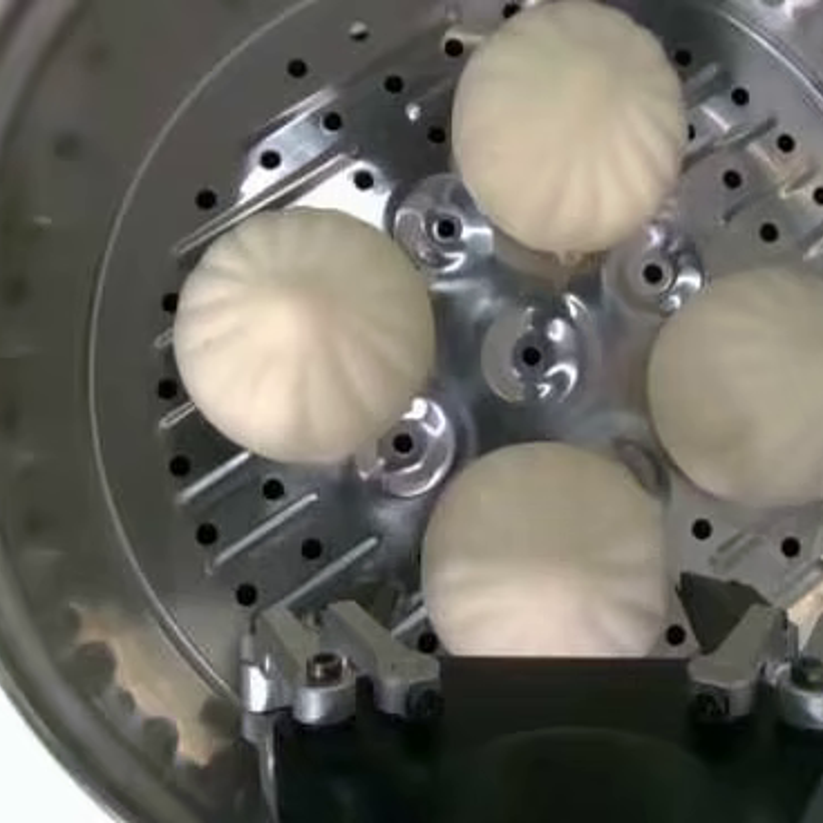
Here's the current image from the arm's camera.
Operator: teleop here, will the steamed bun fit between the pads at 1 in open?
Robot: no
Operator: Estimate the distance between the camera and the steamed bun. Use inches.
Robot: 7.5 in
